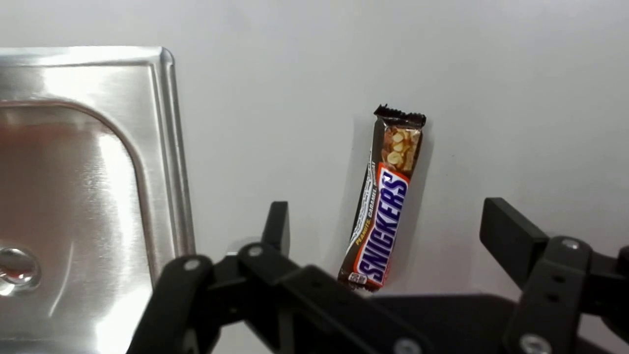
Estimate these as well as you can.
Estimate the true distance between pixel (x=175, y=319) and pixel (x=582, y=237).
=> 29.1 centimeters
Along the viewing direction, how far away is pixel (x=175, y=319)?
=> 8.7 centimeters
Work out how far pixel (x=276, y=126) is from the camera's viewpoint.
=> 23.9 centimeters
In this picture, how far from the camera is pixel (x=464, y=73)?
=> 23.2 centimeters
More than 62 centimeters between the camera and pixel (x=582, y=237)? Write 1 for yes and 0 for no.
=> 0
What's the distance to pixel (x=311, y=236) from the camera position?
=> 26.2 centimeters
